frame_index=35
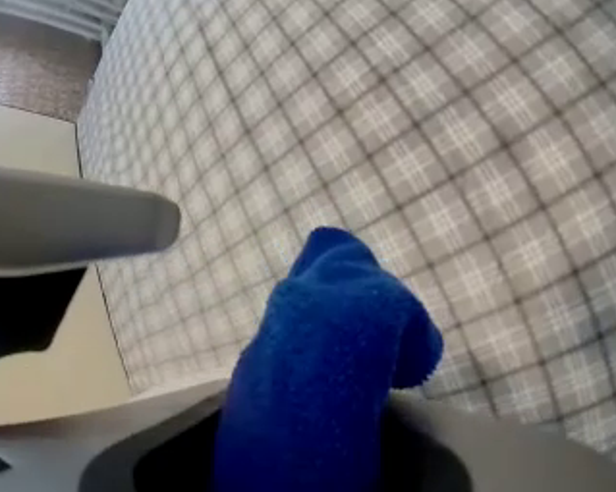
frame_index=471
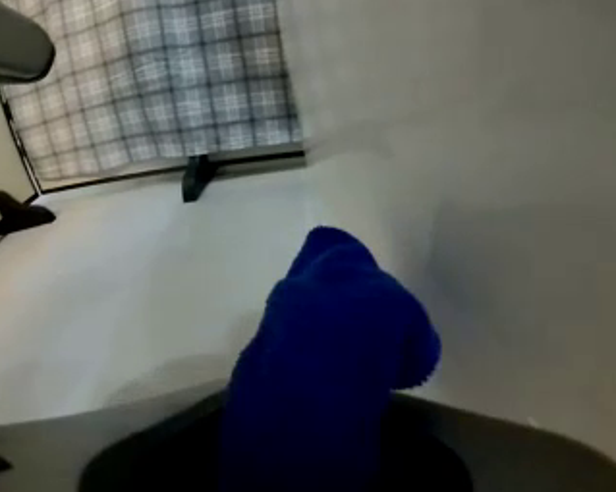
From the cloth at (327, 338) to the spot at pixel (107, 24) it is 64.5 cm.
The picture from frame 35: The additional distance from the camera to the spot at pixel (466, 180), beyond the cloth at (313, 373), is 22.5 cm.
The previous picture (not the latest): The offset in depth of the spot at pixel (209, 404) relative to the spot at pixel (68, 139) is -95.8 cm.
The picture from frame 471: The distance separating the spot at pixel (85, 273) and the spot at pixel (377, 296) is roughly 43.9 cm.
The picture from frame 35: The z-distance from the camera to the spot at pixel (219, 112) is 49.0 cm.
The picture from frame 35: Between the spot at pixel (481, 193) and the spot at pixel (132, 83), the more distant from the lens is the spot at pixel (132, 83).
